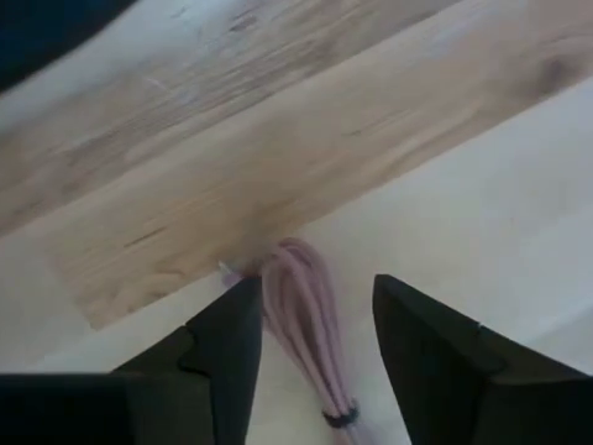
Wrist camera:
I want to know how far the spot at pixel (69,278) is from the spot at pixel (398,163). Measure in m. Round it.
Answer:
~0.12 metres.
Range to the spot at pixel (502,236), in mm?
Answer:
~152 millimetres.
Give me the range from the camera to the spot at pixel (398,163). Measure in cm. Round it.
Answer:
~14 centimetres.
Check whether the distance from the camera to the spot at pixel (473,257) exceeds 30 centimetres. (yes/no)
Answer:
No.
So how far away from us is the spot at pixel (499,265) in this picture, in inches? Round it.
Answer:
~6 inches.
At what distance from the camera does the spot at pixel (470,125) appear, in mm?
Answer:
~140 millimetres.
